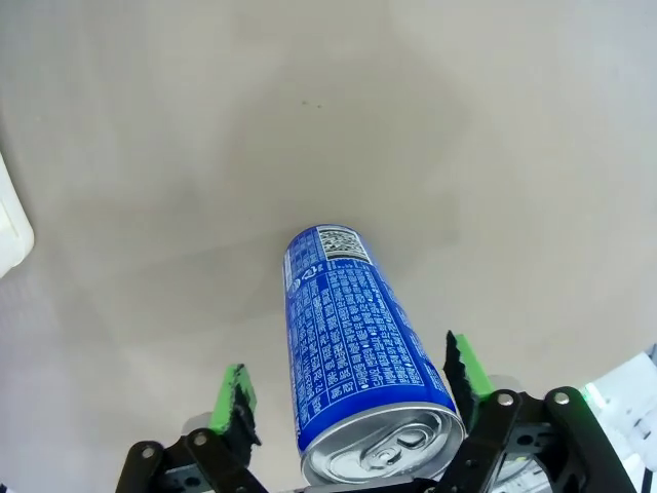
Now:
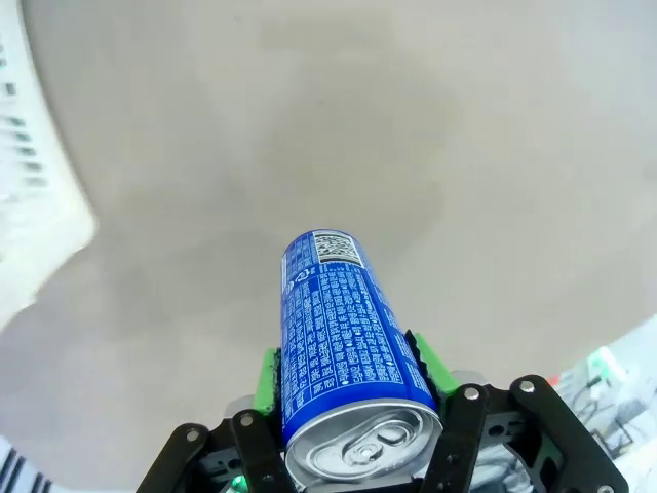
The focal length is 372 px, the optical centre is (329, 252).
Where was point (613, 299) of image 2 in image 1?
[607, 337]
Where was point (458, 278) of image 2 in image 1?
[449, 319]
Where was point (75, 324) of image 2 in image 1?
[18, 343]
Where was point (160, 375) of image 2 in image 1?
[111, 403]
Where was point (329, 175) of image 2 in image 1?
[308, 197]
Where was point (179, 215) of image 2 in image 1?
[125, 234]
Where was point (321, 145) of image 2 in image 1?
[302, 160]
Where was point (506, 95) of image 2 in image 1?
[529, 114]
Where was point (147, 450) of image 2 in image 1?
[101, 470]
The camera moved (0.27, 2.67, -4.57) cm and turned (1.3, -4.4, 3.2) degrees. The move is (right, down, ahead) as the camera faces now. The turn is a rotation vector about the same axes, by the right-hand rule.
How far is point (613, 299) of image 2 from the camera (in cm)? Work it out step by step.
Same point in image 1: (607, 337)
Lens distortion: too large to triangulate
Depth ~ 32.7 cm
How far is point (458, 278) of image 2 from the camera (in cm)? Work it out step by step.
Same point in image 1: (449, 319)
Lens distortion: small
Corrected for the turn = (449, 319) rotated by (-1.3, 4.4, -3.2) degrees = (486, 322)
Parallax in y = 322 - 278 = 44 px
Pixels from centre = 322 - 252 = 70 px
Depth = (focal length * move down - pixels from centre * move ahead) / parallax = (372 * 2.67 - 70 * (-4.57)) / 44 = (993.24 - (-319.9)) / 44 = 1313.14 / 44 = 29.8 cm
